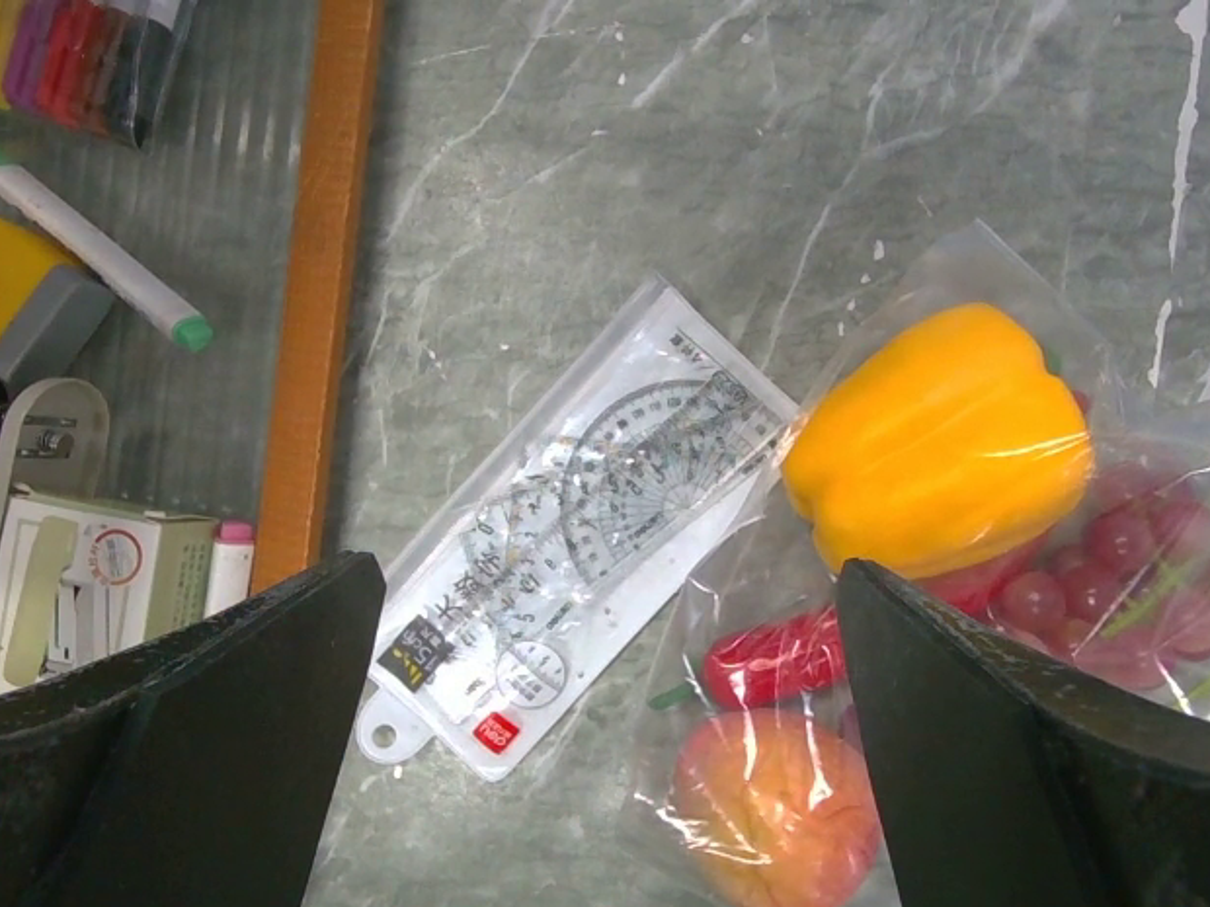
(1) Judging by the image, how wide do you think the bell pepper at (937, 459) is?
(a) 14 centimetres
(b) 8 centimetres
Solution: b
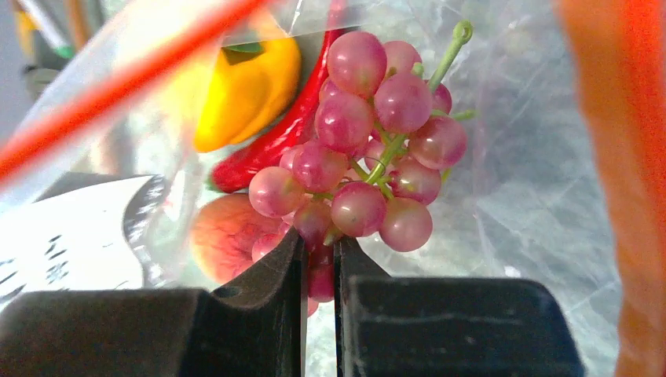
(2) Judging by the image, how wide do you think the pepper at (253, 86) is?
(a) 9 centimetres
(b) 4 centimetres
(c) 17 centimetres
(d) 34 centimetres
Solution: b
